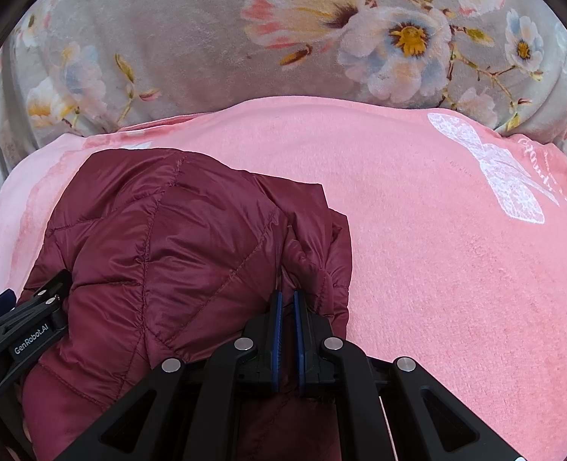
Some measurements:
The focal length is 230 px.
Between the point at (312,336) and the pink blanket located at (458,271), the more distant from the lens is the pink blanket located at (458,271).
Along the camera's viewing axis, the grey floral blanket located at (250,51) is 27.6 centimeters out.
The estimated depth of the point at (207,203) from the camera is 11.3 centimeters.
The vector from the jacket located at (167,252) to the grey floral blanket located at (250,51) has a length of 33.4 centimeters.
From the lens, the jacket located at (167,252) is about 9.4 centimeters away.
